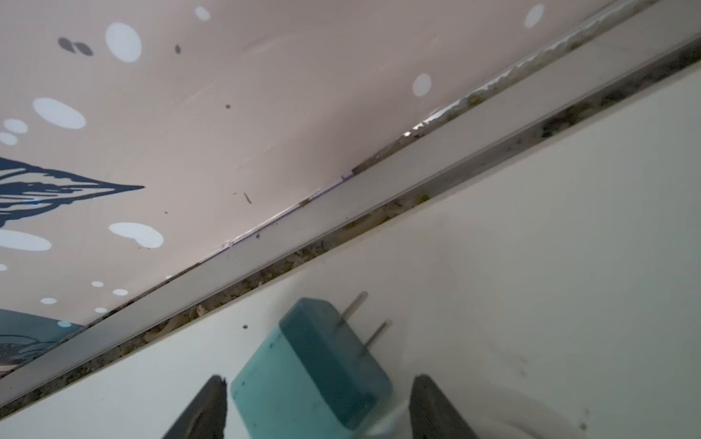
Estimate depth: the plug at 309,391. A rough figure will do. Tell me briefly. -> I'd say 104 mm.
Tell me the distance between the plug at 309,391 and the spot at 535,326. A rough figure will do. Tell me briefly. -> Approximately 75 mm.
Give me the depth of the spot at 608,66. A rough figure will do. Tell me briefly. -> 134 mm from the camera.
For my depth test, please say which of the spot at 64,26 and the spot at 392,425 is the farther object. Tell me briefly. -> The spot at 392,425 lies farther out.
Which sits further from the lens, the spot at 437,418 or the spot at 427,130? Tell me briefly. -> The spot at 427,130 is farther.
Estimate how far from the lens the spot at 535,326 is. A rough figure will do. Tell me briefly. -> The camera is 111 mm from the spot at 535,326.
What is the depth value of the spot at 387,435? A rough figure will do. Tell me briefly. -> Maybe 118 mm.
